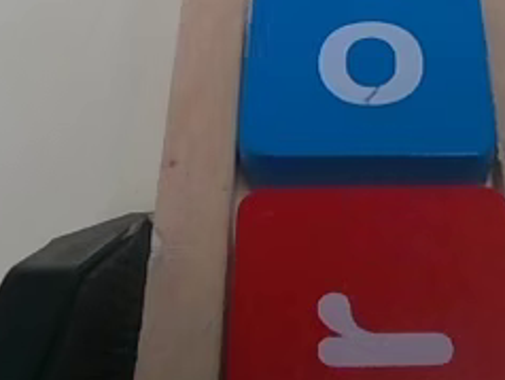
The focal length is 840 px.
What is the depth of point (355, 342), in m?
0.084
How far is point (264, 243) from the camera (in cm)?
9.2
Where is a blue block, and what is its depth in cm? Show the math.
Position in the image: (368, 85)
Opposite edges: (242, 81), (488, 78)
Span in the image = sqrt((488 - 242)^2 + (81 - 78)^2) = 246 px
Real span ≈ 3.0 cm
Depth = focal length * real span / span in the image = 840 * 3.0 / 246 = 10.2 cm
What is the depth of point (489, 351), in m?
0.084
